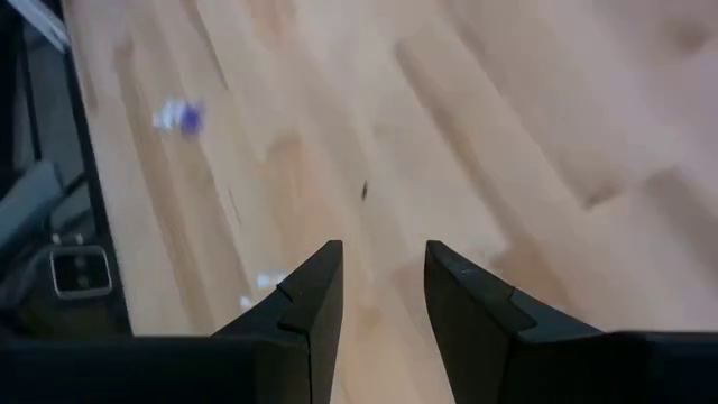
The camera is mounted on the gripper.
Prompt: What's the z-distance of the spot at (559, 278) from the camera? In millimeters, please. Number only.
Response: 189

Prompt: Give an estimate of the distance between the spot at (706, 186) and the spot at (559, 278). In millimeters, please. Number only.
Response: 77

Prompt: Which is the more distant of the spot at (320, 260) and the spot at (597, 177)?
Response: spot at (597, 177)

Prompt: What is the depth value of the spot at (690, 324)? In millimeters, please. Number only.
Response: 164

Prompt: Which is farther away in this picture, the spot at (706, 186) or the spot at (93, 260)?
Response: spot at (93, 260)

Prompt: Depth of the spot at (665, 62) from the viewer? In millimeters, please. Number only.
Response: 181

